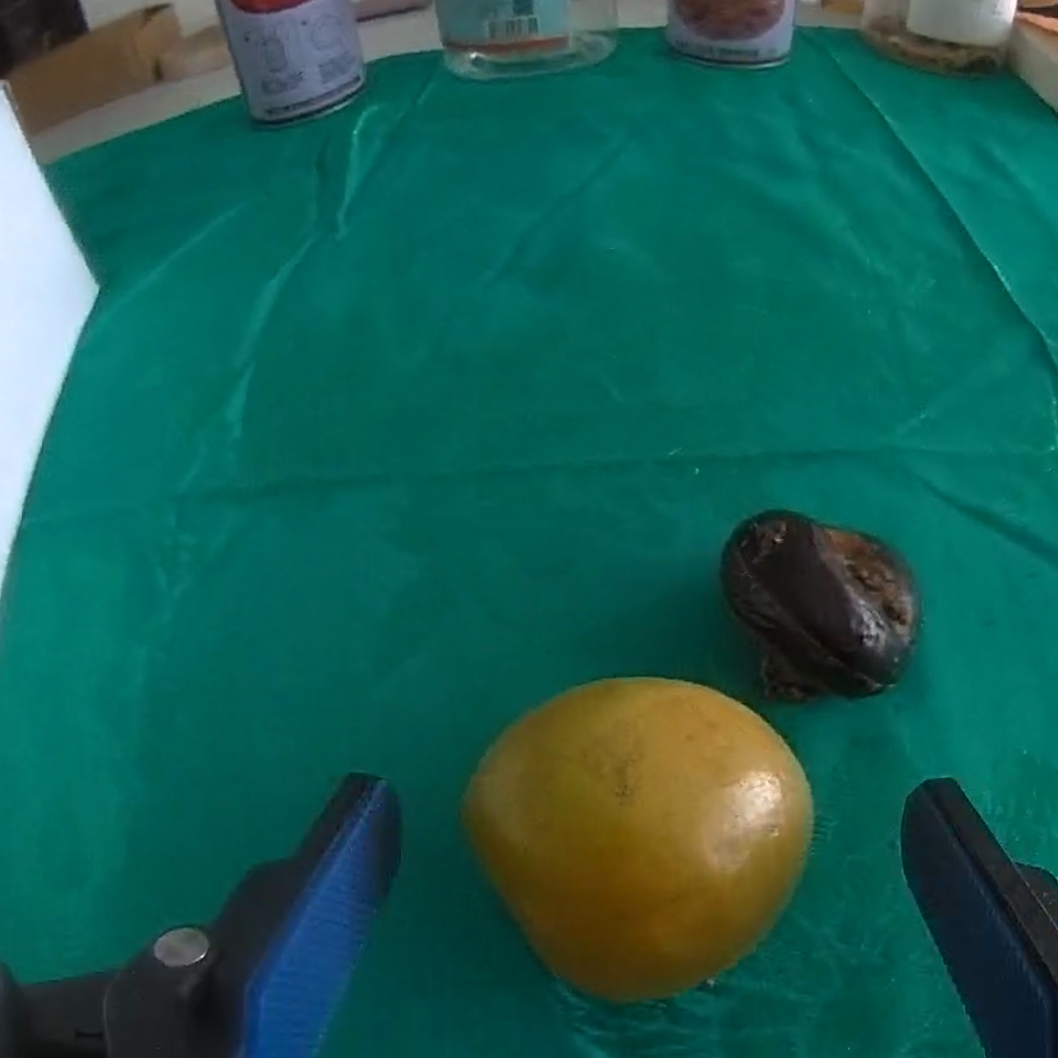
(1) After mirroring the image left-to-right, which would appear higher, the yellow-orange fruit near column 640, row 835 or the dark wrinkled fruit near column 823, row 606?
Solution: The dark wrinkled fruit
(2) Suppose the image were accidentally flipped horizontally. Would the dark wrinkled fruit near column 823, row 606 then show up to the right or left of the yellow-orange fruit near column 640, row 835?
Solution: Left
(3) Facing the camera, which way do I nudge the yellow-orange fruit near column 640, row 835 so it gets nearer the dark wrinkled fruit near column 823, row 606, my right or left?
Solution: Left
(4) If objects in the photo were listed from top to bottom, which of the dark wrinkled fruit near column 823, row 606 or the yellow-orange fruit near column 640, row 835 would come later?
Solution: The yellow-orange fruit
